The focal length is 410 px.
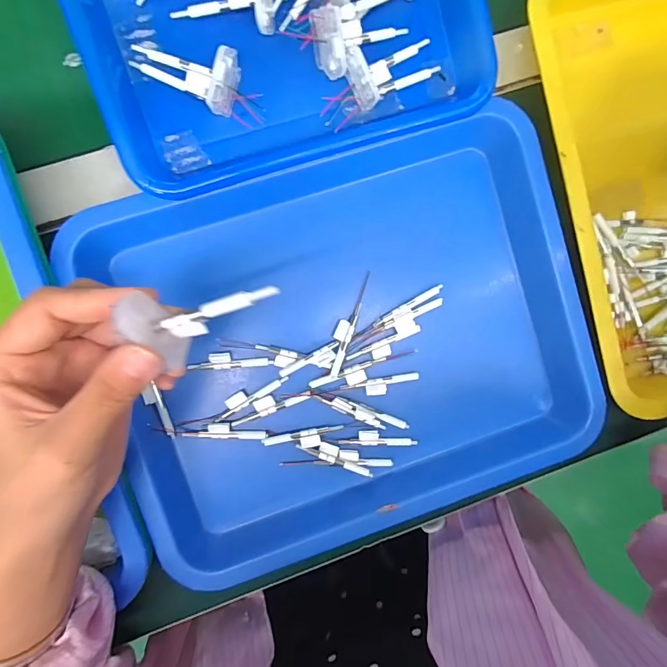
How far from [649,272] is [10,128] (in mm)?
1276

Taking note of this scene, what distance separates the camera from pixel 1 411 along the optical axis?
159 millimetres

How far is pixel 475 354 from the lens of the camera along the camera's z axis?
317mm

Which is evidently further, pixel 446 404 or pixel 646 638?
pixel 446 404

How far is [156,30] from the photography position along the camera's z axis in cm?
25.9

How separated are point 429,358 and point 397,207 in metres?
0.115

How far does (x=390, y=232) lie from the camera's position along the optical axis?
30.3cm

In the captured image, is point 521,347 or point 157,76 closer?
point 157,76

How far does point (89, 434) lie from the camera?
0.522 feet

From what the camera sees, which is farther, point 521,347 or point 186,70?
point 521,347

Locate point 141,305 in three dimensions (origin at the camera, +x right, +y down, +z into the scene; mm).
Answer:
(-78, -11, 165)

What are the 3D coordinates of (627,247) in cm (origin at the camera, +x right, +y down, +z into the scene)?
(22.8, -6.7, 31.5)

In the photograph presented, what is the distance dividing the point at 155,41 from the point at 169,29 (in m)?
0.012

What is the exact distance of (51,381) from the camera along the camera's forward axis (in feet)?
0.586

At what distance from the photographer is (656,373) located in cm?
32.5

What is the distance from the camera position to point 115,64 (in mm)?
258

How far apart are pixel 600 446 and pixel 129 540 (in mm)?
362

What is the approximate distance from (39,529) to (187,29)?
0.957 feet

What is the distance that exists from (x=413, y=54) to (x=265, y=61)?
10.1 cm

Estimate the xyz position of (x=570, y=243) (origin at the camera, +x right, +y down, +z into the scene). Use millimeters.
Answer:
(169, -64, 290)

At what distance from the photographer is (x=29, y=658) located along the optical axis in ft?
0.692

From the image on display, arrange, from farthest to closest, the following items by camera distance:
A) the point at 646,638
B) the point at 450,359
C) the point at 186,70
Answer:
the point at 450,359 → the point at 186,70 → the point at 646,638

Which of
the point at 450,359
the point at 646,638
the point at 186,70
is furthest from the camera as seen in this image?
the point at 450,359
